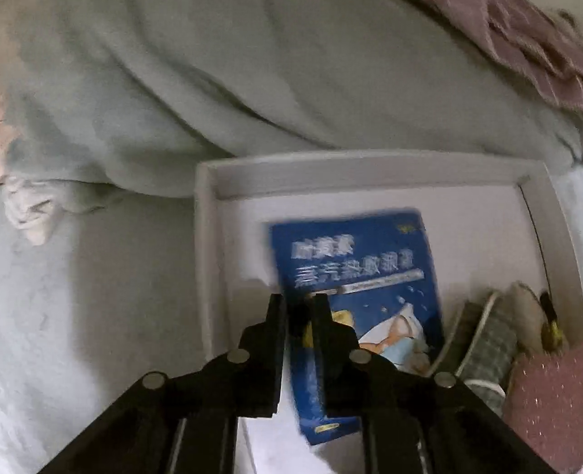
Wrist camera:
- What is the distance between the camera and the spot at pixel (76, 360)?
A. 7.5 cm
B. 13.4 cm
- B. 13.4 cm
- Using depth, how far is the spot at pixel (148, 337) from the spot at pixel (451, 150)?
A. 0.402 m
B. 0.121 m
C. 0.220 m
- C. 0.220 m
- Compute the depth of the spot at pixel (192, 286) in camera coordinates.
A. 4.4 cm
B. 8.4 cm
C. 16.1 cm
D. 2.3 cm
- C. 16.1 cm
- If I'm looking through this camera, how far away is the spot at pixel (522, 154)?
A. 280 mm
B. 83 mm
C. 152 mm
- C. 152 mm
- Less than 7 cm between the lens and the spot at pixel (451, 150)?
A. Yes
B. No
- B. No
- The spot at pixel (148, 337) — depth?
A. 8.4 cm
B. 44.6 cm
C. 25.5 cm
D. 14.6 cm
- D. 14.6 cm
